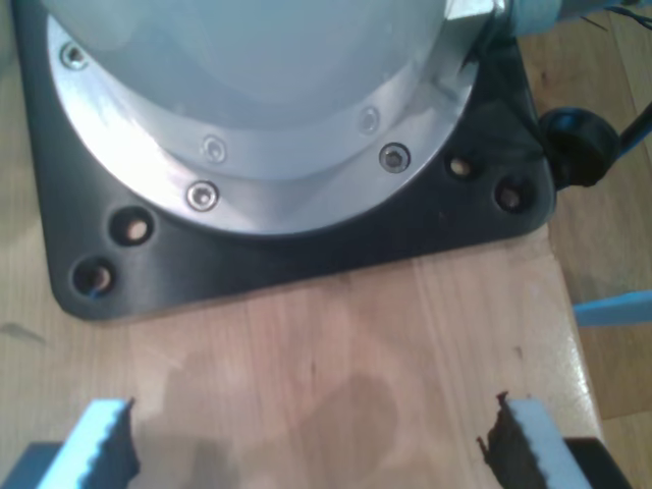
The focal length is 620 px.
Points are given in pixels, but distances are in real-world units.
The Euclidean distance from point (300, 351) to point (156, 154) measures 68 millimetres.
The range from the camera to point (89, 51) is 93 millimetres.
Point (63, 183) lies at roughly 179 millimetres from the camera.
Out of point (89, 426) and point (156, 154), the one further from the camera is point (156, 154).
